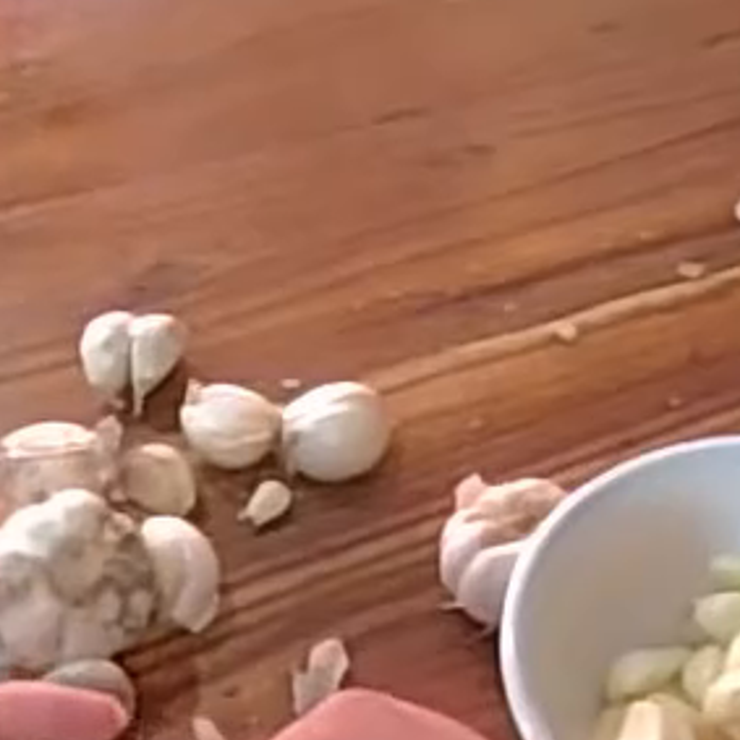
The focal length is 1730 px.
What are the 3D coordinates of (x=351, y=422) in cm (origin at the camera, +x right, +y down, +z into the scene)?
(-0.6, 1.7, 55.1)

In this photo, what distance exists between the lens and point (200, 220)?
649 mm

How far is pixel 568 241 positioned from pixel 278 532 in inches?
6.67

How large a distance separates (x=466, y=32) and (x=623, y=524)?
0.953 ft

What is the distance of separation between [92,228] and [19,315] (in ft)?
0.165

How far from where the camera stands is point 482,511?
1.671 ft

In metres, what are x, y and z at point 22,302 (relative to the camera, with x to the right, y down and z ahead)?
(-0.126, -0.025, 0.623)

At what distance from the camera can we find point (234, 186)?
0.662m

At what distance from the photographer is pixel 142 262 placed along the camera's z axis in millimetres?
636

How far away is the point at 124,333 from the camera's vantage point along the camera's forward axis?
575mm

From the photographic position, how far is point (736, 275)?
61.7 centimetres

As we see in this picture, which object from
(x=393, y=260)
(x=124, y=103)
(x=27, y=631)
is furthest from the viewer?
(x=124, y=103)

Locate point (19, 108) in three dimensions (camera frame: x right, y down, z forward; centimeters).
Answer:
(-14.3, -10.7, 70.2)

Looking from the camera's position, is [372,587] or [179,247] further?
[179,247]

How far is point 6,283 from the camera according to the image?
63.0 centimetres

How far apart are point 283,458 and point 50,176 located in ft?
0.602

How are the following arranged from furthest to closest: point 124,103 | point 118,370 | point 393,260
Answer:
point 124,103, point 393,260, point 118,370

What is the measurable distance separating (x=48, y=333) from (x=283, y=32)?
0.622 feet

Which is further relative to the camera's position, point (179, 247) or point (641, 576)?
point (179, 247)

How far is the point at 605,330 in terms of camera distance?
23.61 inches

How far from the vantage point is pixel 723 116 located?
684mm

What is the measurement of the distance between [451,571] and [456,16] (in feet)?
1.004
